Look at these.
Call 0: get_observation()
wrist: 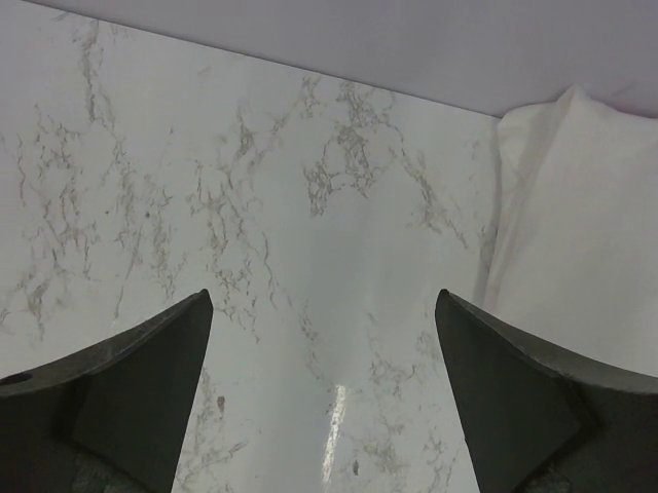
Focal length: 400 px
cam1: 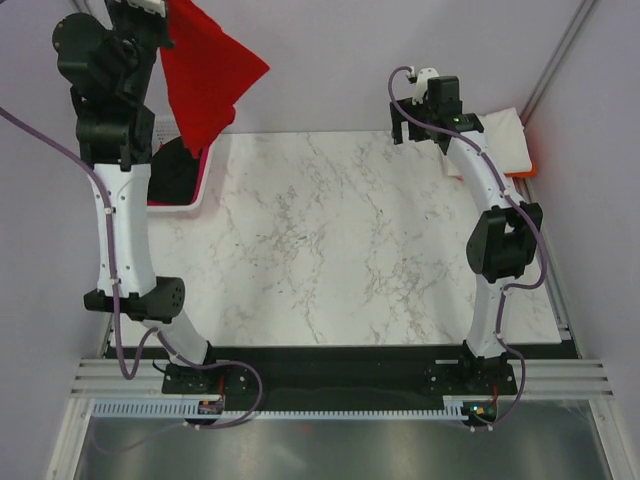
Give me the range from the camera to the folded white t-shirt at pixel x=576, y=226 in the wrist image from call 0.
Looks like 0.314 m.
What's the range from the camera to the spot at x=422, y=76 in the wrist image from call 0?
Approximately 0.355 m.
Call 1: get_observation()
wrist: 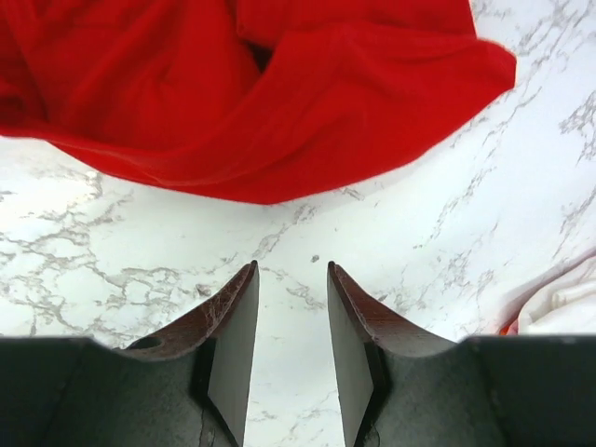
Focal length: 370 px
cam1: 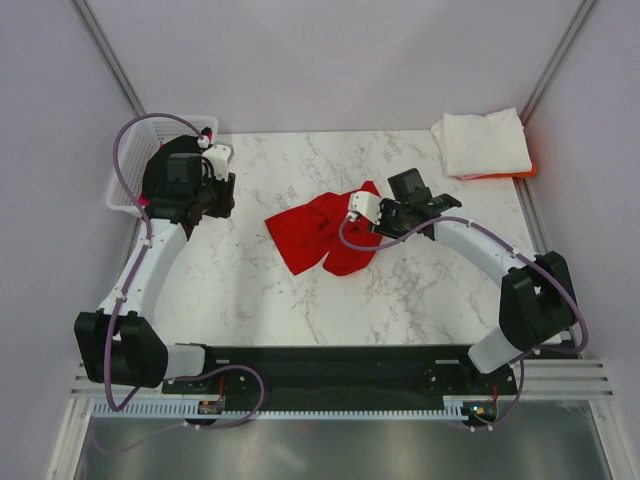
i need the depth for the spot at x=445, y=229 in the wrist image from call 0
I'd say 0.372 m.
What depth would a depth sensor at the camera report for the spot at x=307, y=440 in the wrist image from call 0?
0.346 m.
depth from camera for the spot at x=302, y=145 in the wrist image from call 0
Close to 0.379 m.
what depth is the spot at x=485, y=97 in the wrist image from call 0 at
It's roughly 0.360 m from the lens.
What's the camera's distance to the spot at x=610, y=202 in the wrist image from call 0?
It's roughly 0.312 m from the lens.
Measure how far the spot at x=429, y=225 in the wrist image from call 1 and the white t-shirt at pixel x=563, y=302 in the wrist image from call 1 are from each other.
Approximately 0.182 m.
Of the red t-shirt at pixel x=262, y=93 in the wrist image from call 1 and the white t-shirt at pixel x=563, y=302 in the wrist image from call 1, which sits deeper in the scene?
The white t-shirt, I'd say.
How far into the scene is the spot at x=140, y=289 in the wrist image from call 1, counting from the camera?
0.231 m.
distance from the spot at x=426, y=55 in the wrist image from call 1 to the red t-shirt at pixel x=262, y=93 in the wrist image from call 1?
It comes to 0.116 m.
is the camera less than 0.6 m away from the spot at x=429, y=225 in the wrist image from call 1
yes
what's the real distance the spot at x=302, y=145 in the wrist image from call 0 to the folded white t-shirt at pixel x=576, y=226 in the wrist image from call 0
Approximately 0.242 m.
